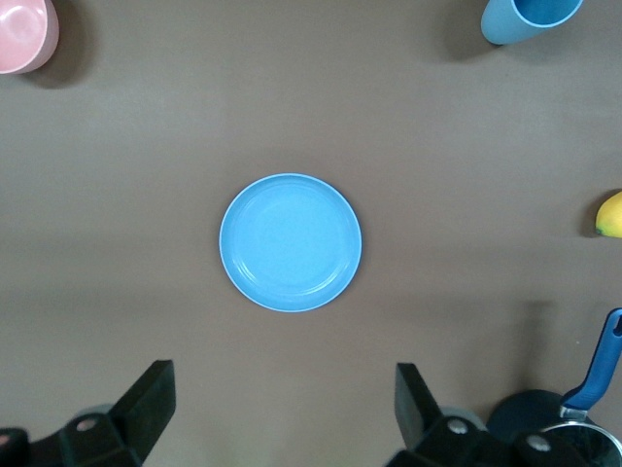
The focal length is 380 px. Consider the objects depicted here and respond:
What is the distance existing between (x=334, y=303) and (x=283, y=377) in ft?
0.48

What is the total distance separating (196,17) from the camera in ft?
1.60

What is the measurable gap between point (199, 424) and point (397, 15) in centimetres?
67.4

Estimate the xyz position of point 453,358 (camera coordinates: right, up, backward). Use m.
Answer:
(0.216, -0.190, -0.578)

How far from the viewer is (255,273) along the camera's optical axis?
1.799ft

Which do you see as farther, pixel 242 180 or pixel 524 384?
pixel 524 384

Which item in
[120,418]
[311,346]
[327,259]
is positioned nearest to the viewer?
[120,418]

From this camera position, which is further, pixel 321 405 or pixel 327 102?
pixel 321 405

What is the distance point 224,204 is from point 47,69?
0.973 feet

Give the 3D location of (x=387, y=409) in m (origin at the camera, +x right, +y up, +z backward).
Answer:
(0.118, -0.278, -0.597)

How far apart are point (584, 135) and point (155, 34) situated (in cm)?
59.4

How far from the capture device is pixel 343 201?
51.3 centimetres

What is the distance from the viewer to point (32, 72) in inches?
19.88

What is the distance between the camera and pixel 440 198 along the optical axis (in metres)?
0.53

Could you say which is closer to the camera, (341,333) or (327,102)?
(327,102)

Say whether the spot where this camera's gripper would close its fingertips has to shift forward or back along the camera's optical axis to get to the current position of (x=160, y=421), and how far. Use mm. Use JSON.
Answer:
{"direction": "back", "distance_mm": 27}

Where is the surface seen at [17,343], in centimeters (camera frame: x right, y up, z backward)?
(-46.3, -17.1, -58.4)

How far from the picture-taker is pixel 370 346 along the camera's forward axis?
1.891 ft

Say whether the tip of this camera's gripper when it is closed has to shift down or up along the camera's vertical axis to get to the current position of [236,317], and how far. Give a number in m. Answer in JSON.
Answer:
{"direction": "down", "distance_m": 0.065}

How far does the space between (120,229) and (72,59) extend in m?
0.23

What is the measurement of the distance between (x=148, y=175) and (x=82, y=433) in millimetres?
482

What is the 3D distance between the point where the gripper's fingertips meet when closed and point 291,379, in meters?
0.46

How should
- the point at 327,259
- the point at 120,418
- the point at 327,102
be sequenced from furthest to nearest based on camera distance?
the point at 327,259 > the point at 327,102 > the point at 120,418

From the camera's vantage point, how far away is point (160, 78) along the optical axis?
504 mm

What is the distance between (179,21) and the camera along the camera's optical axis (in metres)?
0.49

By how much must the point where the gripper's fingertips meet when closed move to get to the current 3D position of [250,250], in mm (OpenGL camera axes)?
(-80, 38, -378)

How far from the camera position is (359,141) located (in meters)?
0.52
